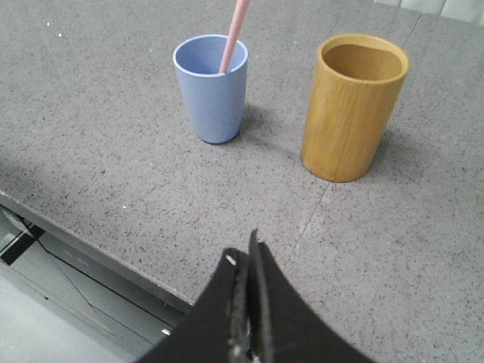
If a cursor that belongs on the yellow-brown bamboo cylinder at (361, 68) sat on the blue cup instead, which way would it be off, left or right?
Left
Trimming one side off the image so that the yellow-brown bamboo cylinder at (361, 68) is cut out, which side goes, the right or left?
Right
